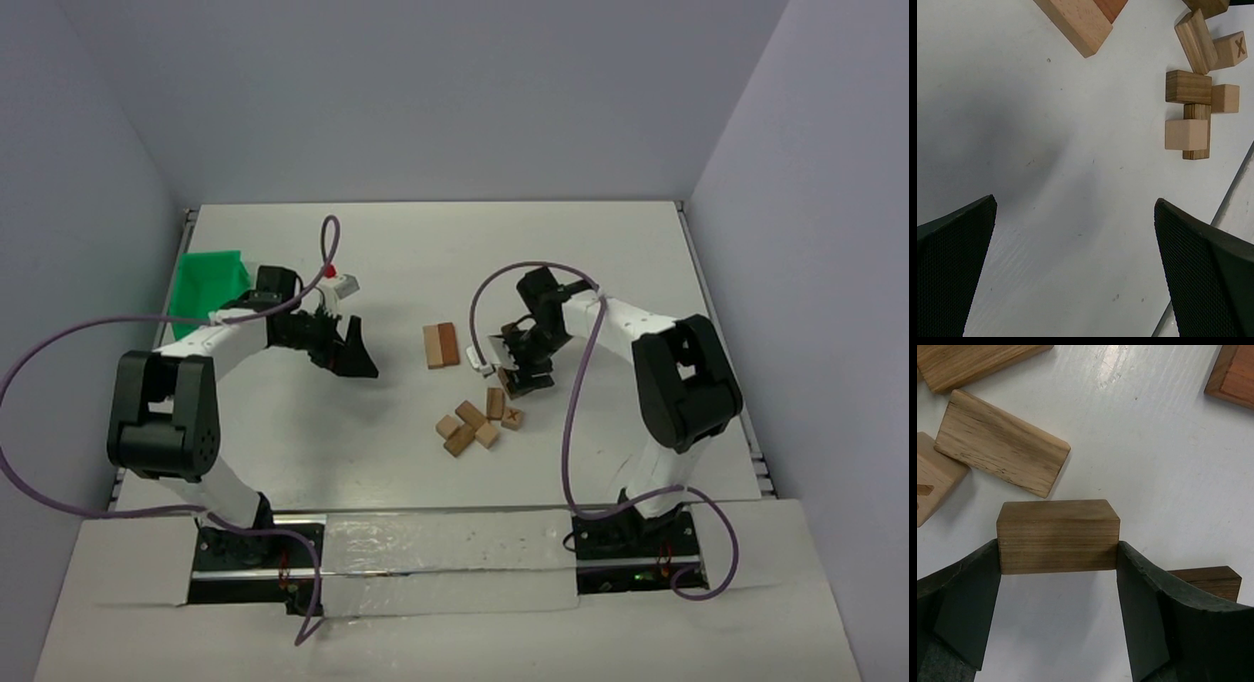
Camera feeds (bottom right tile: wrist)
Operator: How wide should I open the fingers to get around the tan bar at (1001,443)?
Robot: The breadth of the tan bar at (1001,443) is about 3.0 centimeters.
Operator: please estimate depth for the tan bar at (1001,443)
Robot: The camera's distance to the tan bar at (1001,443) comes out to 13.1 centimeters.
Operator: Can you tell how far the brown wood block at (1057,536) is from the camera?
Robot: The distance from the camera to the brown wood block at (1057,536) is 13.3 centimeters.
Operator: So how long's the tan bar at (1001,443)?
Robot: The span of the tan bar at (1001,443) along its longest direction is 6.0 centimeters.
